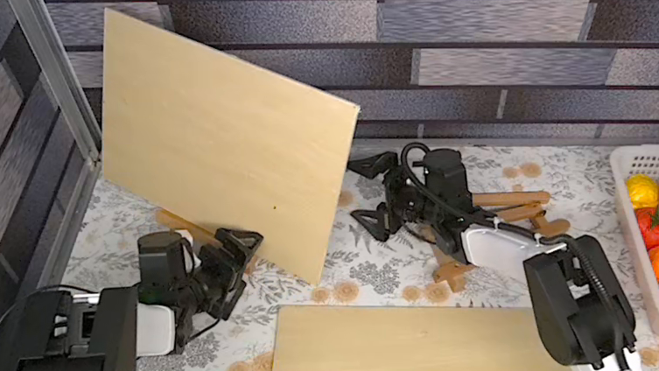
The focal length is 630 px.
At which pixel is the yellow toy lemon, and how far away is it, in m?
(644, 193), 1.065 m
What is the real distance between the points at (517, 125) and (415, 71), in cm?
25.2
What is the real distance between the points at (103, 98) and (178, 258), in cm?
37.3
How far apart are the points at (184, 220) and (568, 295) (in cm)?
63.1
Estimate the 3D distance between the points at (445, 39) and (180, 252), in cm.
58.6
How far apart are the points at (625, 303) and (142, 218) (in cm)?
80.6
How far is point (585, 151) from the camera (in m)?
1.23
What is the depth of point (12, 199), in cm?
100.5
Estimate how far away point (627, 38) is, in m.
1.10
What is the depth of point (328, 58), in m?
1.13
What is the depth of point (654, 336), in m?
0.98
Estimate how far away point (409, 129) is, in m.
1.26
